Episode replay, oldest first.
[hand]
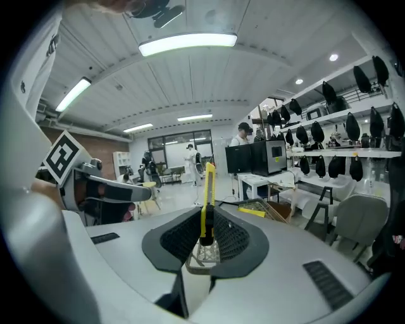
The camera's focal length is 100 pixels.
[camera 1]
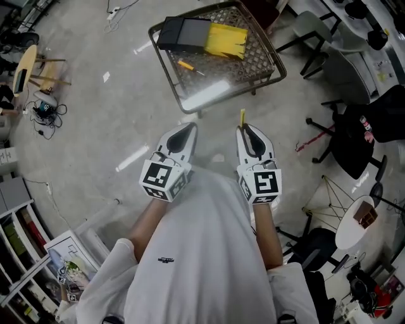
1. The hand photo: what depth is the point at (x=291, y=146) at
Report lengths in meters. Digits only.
1.21
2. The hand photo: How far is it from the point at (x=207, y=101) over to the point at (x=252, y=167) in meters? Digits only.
2.50
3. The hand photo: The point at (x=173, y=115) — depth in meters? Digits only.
3.35
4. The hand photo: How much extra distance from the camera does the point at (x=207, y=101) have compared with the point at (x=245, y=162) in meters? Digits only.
1.33
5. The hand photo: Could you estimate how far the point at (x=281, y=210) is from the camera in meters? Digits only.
0.89
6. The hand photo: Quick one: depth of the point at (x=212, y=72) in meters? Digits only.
1.56
